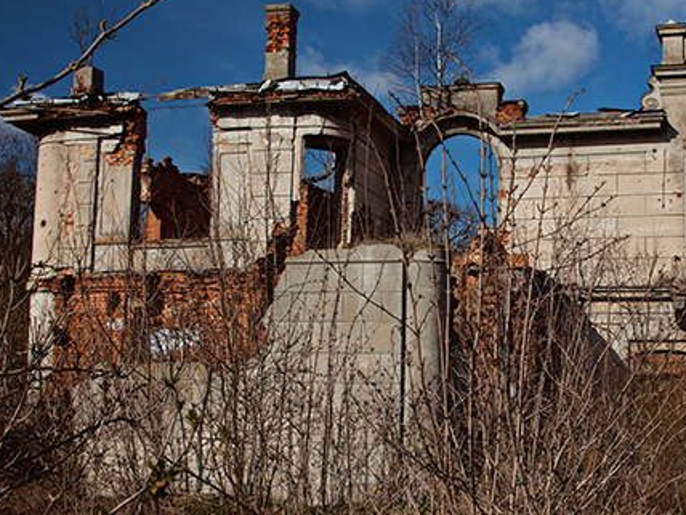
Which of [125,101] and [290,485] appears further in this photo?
[125,101]

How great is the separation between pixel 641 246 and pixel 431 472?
1284 cm

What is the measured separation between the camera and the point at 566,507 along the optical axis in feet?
11.2

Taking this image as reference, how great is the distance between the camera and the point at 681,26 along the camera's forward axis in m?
15.3

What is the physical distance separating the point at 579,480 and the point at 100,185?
14937 mm

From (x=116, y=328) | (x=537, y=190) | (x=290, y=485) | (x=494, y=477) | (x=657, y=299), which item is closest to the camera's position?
(x=494, y=477)

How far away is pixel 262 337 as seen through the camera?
6.62 metres

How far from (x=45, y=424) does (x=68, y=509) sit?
3.26ft

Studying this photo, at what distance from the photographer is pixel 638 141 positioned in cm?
1537

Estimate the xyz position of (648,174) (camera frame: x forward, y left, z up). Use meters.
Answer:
(15.16, -6.27, 1.72)

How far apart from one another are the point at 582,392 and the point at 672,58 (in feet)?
45.3

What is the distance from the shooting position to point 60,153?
17.4m

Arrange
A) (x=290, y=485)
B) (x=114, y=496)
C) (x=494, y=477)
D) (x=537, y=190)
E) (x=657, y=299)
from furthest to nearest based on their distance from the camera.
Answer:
1. (x=537, y=190)
2. (x=657, y=299)
3. (x=114, y=496)
4. (x=290, y=485)
5. (x=494, y=477)

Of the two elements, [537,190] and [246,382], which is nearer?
[246,382]

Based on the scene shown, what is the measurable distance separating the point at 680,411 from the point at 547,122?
921cm

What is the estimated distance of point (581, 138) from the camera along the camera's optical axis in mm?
15790

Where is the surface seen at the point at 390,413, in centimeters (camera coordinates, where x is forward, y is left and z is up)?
(440, -28, -91)

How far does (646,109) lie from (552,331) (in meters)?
13.5

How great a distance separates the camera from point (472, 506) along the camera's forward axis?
312 centimetres

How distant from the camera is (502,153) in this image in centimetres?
1663

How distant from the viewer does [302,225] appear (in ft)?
50.0

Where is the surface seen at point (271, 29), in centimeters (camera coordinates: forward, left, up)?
(1710, 147, 488)

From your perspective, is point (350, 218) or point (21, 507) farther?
point (350, 218)
